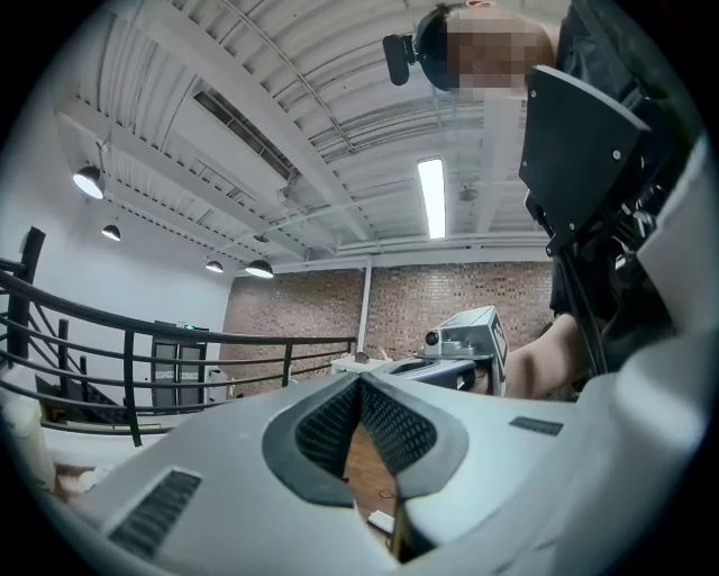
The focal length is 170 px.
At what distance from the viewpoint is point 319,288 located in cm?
548.5

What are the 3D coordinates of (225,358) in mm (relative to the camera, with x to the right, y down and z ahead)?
(-6683, 3554, 6628)

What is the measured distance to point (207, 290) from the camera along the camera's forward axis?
6467 millimetres

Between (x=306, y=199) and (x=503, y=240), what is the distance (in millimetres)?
4671

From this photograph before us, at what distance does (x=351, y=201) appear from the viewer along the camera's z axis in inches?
132.10

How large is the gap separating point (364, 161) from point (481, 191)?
6.984 ft

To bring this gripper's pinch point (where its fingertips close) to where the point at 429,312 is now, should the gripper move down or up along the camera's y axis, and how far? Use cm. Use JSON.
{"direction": "down", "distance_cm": 59.7}

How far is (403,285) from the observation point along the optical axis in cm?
438.6

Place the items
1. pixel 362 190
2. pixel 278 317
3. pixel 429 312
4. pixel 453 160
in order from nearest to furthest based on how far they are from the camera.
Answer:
pixel 453 160 < pixel 362 190 < pixel 429 312 < pixel 278 317

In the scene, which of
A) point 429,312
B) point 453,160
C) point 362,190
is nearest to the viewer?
point 453,160

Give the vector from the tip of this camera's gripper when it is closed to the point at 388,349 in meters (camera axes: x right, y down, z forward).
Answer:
(0.649, 1.561, 4.022)

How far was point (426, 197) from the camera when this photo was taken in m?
2.105

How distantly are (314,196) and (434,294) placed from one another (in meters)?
3.587

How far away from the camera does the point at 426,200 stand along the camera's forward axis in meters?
2.168

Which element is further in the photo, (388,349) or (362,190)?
(388,349)

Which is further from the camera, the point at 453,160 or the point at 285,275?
the point at 285,275

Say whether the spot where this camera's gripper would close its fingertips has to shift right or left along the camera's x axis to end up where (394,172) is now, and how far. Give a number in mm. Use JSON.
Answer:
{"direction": "right", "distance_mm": 570}

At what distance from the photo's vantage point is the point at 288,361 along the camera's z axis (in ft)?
7.827

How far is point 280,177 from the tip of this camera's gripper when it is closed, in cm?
316.9

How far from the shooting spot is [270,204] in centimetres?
363.8

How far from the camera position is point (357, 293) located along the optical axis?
4914 mm

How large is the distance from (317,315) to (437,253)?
3993 mm

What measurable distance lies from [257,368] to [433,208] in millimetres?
7522

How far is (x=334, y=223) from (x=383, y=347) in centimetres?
345.2

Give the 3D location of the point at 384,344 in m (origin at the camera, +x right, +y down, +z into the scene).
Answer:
(0.577, 1.514, 4.193)

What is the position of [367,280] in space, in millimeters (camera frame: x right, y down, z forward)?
(157, -135, 4636)

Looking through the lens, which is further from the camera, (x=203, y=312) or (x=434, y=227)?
(x=203, y=312)
